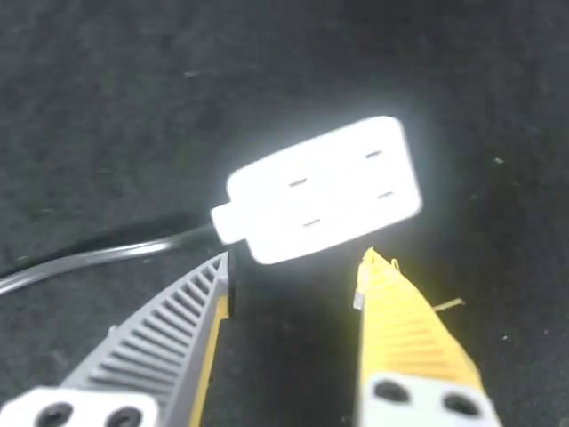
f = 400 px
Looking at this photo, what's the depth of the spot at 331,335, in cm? The distance from the camera to the spot at 331,335 is 14.9 cm.
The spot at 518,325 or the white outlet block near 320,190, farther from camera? Of the spot at 518,325 and the white outlet block near 320,190, the one with the larger depth is the spot at 518,325.
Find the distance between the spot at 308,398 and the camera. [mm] From where the picture was taken, the spot at 308,398 is about 152 mm away.
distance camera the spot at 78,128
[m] The camera is separated from the spot at 78,128 by 0.130 m.
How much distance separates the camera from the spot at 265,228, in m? The distance between the lens and the spot at 265,228 is 0.121 m.
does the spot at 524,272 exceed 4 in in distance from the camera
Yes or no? yes
